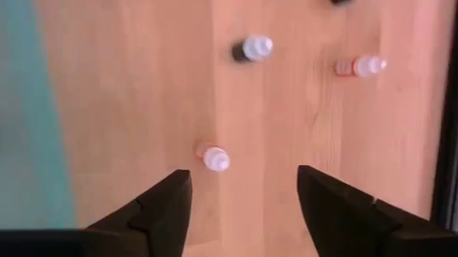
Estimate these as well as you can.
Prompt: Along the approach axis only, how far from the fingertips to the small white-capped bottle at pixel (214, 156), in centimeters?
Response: 9.5 cm.

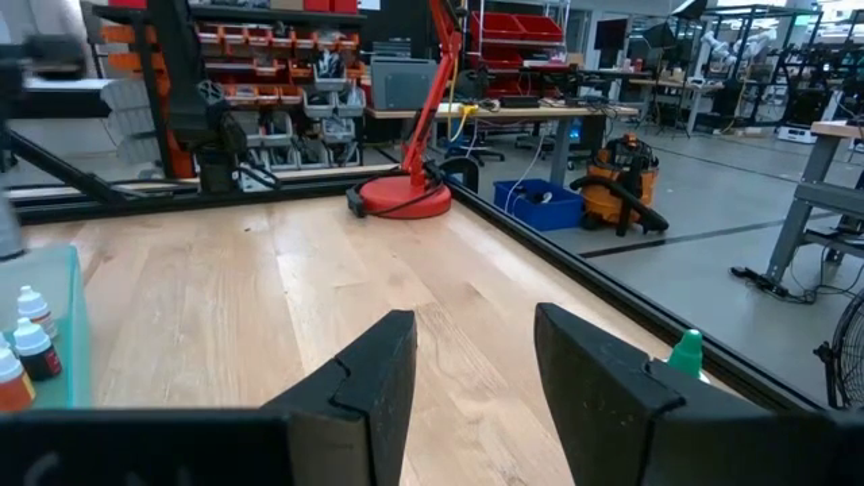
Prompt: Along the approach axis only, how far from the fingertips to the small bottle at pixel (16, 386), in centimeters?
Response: 7.7 cm.

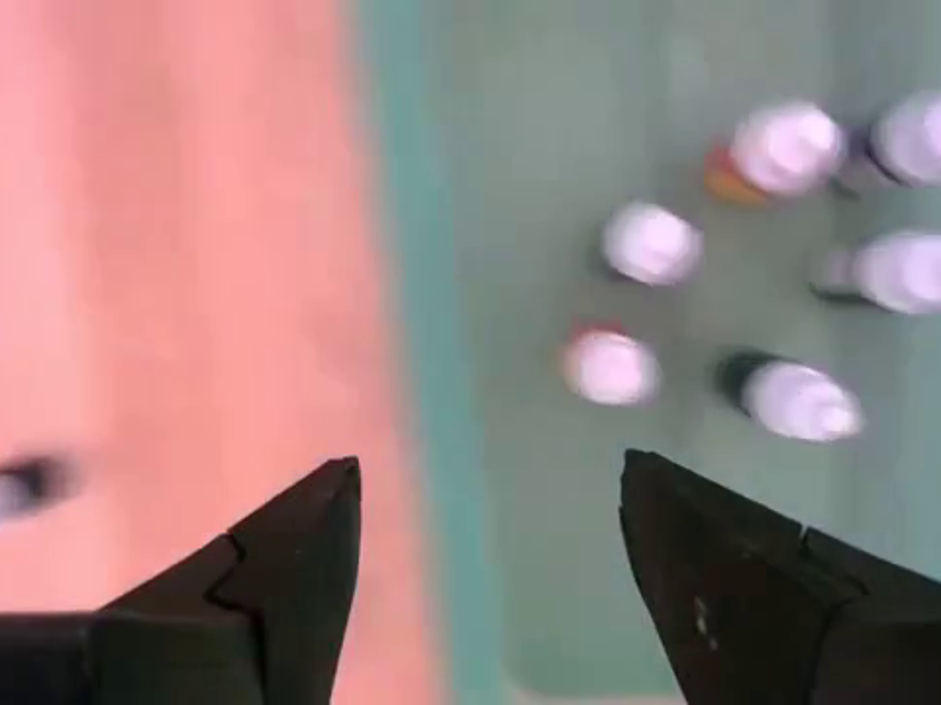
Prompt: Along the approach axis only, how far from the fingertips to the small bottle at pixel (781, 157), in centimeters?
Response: 5.7 cm.

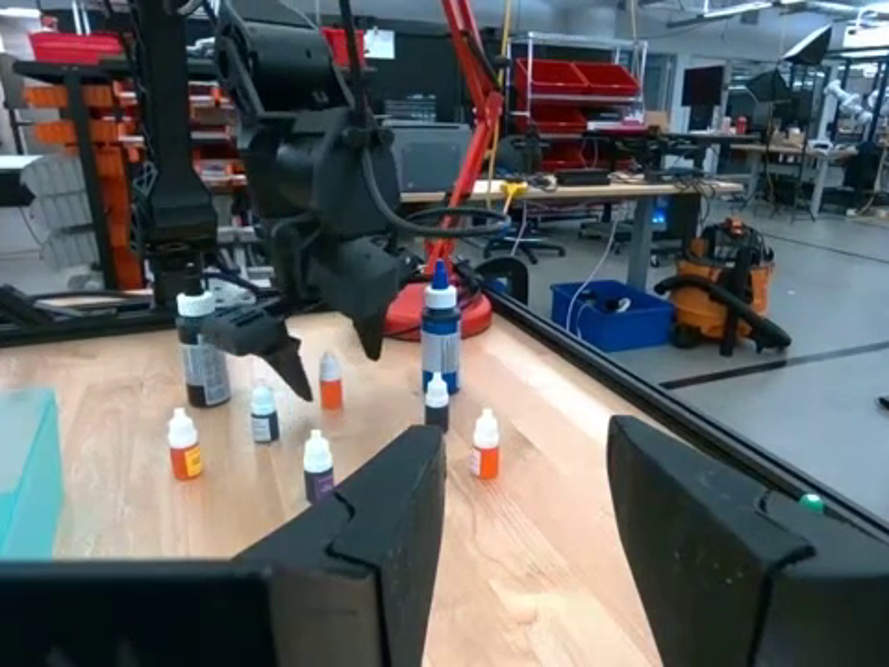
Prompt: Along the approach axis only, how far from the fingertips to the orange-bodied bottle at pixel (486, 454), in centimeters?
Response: 25.9 cm.

